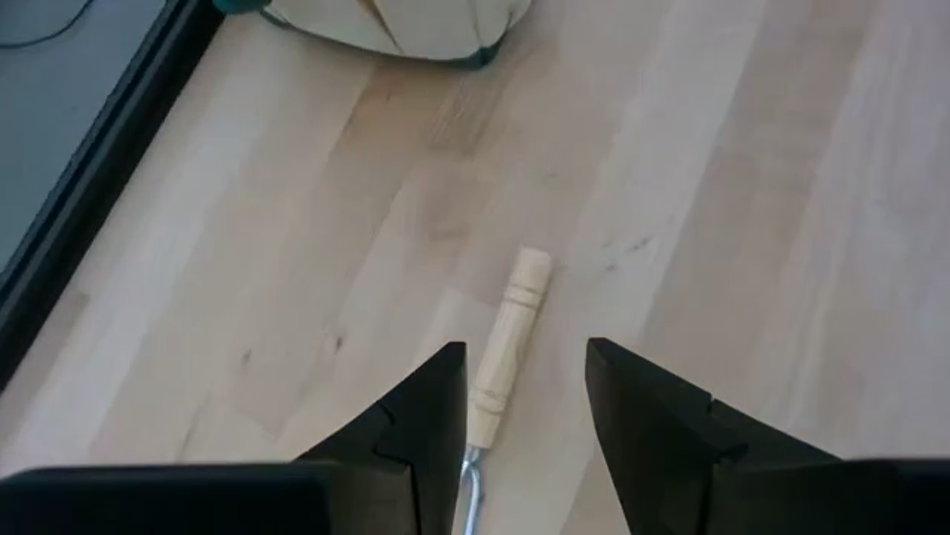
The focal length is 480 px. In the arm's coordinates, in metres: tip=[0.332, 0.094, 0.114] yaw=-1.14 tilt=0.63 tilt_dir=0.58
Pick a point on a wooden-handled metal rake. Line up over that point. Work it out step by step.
Wooden-handled metal rake: at (503, 355)
Spot straight below the gripper: (530, 381)
Gap right in the picture ≈ -0.012 m
Gap up in the picture ≈ 0.011 m
Picture right, in the arm's axes = (cos(yaw), sin(yaw)) = (cos(-1.14), sin(-1.14)) = (0.418, -0.909)
Picture up, in the arm's axes = (-sin(yaw), cos(yaw)) = (0.909, 0.418)
Move = gap right × picture right + gap up × picture up = -0.012 × (0.418, -0.909) + 0.011 × (0.909, 0.418) = (0.005, 0.016) m
Target = tip + move = (0.332, 0.094) + (0.005, 0.016) = (0.337, 0.110) m
Distance to move = √(0.005² + 0.016²) = 0.017 m
Already lined up (within 0.02 m)? 0.017 < 0.02, so yes
